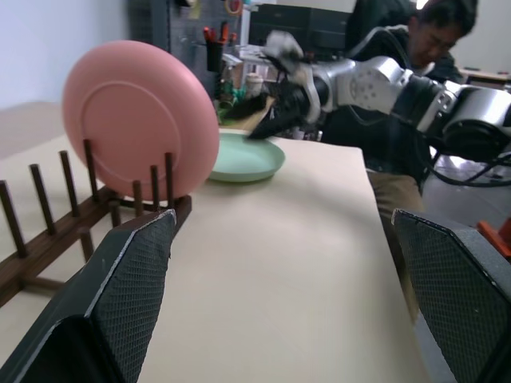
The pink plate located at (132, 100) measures 17.3 cm across.
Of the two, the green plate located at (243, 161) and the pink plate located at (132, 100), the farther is the green plate.
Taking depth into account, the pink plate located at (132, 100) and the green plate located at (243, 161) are 27.9 cm apart.
